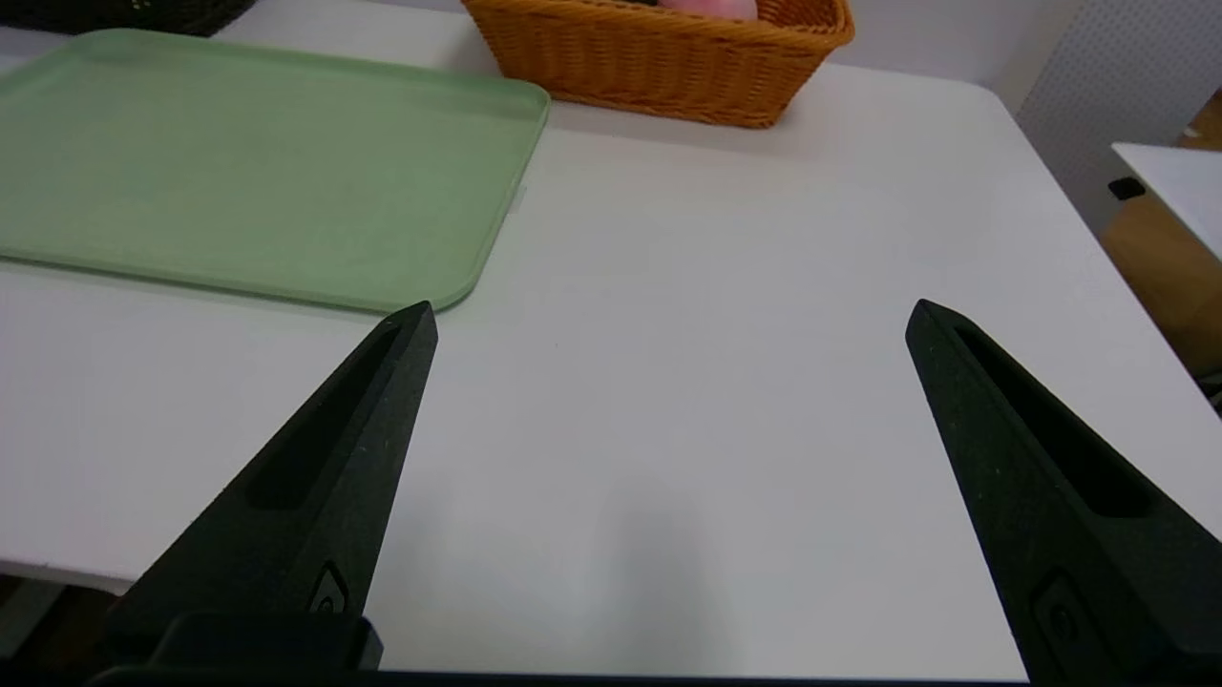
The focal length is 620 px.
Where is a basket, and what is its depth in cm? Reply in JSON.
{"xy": [625, 55], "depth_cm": 45.5}
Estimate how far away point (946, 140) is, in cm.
52.1
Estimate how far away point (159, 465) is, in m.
0.247
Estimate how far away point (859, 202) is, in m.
0.438
